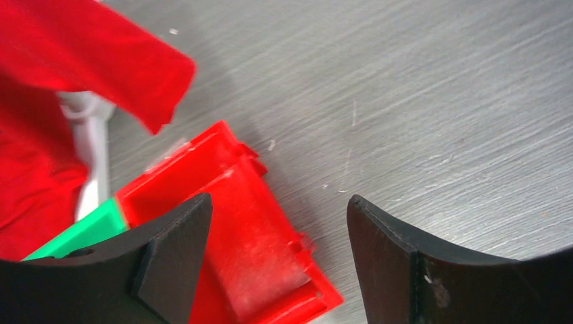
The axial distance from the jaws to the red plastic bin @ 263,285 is 0.011 meters.
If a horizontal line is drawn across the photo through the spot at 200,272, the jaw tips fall above it.
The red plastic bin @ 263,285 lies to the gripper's left.
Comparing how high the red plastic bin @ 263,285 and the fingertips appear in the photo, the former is lower.
